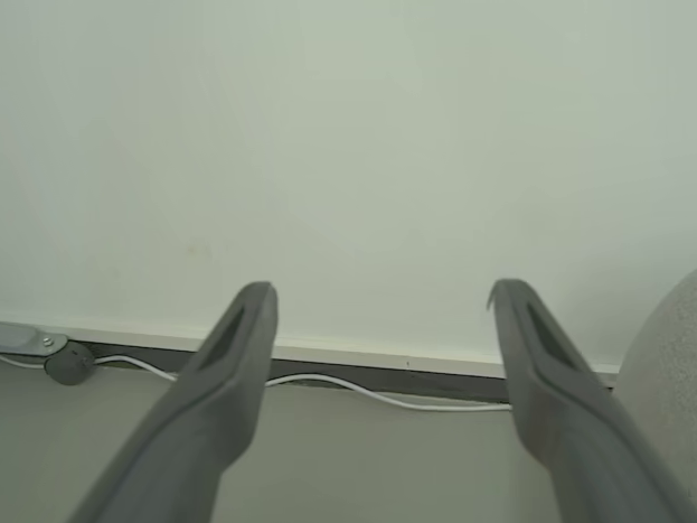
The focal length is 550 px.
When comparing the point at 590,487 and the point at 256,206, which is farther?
the point at 256,206

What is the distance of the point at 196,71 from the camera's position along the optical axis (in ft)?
1.63

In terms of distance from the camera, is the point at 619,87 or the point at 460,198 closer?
the point at 619,87

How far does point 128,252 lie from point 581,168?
1.582 ft

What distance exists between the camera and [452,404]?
0.62 metres

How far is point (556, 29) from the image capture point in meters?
0.41

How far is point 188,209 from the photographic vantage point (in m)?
0.58

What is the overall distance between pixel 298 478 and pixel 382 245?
0.25 meters

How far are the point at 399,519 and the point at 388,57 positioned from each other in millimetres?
412

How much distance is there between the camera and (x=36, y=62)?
1.722ft

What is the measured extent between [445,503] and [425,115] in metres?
0.36

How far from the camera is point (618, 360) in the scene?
22.39 inches

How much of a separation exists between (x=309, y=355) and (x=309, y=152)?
248 millimetres

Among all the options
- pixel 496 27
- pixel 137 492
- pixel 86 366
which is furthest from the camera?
pixel 86 366

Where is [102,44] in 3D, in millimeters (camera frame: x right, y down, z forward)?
(-222, -197, 501)

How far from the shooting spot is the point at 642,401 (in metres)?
0.33

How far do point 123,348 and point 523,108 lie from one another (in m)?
0.56

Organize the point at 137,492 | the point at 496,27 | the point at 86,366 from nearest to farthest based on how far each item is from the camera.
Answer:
the point at 137,492, the point at 496,27, the point at 86,366

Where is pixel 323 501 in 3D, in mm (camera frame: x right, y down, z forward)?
(-23, 231, 539)

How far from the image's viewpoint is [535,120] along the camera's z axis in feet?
1.49

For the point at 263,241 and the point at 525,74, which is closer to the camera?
the point at 525,74

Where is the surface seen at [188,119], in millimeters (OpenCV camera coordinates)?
(-150, -134, 524)

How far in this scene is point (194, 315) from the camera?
2.181 feet
